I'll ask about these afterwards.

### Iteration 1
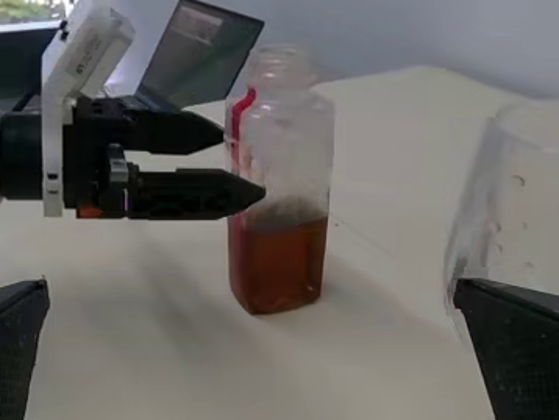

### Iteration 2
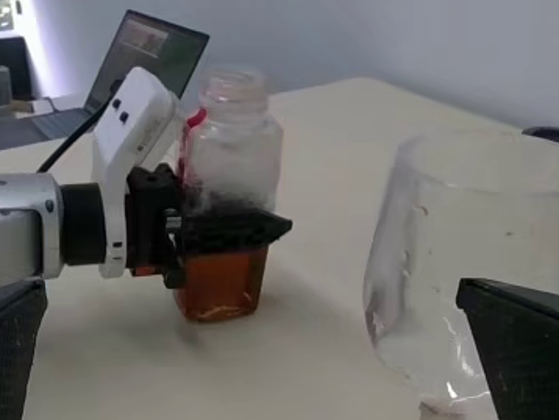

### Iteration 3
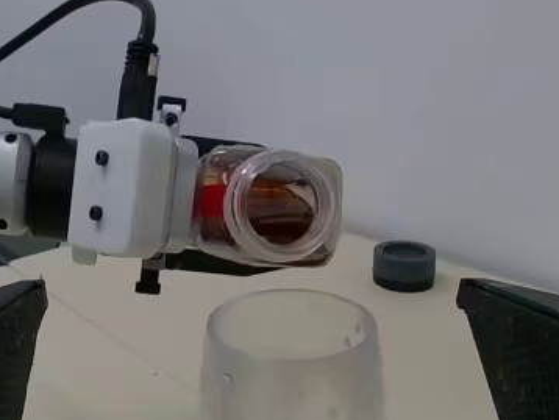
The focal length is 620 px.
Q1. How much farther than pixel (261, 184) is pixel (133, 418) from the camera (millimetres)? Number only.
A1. 188

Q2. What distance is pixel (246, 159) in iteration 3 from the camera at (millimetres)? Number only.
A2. 231

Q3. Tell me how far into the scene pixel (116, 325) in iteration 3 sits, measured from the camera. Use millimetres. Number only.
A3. 551

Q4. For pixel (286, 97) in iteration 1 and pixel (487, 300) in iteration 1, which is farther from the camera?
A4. pixel (286, 97) in iteration 1

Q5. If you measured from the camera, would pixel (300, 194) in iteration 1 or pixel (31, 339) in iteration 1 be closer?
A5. pixel (31, 339) in iteration 1

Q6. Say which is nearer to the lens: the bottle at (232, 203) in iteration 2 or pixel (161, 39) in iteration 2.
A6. bottle at (232, 203) in iteration 2

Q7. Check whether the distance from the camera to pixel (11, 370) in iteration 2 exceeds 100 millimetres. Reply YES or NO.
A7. NO

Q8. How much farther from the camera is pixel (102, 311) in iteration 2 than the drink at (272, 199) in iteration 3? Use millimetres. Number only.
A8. 151

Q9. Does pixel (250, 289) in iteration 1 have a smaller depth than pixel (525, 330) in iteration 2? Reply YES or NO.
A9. NO

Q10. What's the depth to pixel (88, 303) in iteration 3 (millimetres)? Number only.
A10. 594

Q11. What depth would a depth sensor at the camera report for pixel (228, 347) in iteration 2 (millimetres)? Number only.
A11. 359

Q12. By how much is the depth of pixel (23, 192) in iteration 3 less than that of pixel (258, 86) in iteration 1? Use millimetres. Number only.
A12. 72

